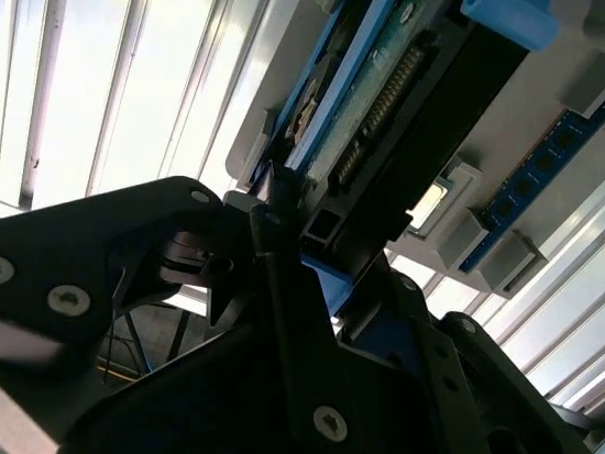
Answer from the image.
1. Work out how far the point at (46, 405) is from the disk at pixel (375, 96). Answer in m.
That's roughly 0.088 m.
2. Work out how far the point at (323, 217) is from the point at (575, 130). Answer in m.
That's roughly 0.193 m.
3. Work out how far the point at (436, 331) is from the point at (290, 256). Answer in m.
That's roughly 0.038 m.
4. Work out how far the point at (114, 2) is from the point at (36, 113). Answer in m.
That's roughly 0.084 m.
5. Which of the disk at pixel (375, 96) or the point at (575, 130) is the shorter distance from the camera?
The disk at pixel (375, 96), by the look of it.
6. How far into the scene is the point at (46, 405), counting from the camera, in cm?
Its depth is about 5.9 cm.
